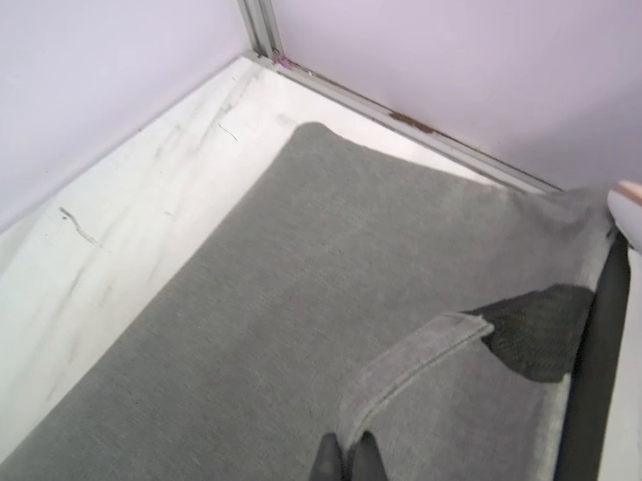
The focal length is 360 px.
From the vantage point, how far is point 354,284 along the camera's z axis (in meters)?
0.261

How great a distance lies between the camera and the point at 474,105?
1.274ft

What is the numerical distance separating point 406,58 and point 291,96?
0.144 m

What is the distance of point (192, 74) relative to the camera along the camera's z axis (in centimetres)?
50.8

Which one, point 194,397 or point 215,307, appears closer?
point 194,397

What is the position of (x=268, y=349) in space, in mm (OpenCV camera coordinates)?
(-34, 69, 247)

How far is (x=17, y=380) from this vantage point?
1.012ft

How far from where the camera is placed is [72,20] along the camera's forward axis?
15.60 inches

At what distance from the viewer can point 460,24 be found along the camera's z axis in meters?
0.346

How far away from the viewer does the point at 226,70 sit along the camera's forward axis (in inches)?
19.93

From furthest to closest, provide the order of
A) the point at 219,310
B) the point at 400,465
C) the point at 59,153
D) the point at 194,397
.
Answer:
the point at 59,153 → the point at 219,310 → the point at 194,397 → the point at 400,465

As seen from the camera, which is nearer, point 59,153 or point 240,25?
point 59,153

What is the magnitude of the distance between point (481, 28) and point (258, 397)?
0.355 meters

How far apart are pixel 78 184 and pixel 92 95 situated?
96mm

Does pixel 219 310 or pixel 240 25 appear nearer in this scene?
pixel 219 310

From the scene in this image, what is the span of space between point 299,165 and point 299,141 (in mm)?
30

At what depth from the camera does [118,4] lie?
0.418m

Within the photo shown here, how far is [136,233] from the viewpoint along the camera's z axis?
37.4 centimetres

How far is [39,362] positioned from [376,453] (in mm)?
335

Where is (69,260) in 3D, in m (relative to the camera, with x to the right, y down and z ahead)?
(-0.236, 0.018, 0.369)

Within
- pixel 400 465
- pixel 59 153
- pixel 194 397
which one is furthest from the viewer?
pixel 59 153

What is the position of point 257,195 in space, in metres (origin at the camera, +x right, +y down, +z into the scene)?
(-0.053, -0.036, 0.321)

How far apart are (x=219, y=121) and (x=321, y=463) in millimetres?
431
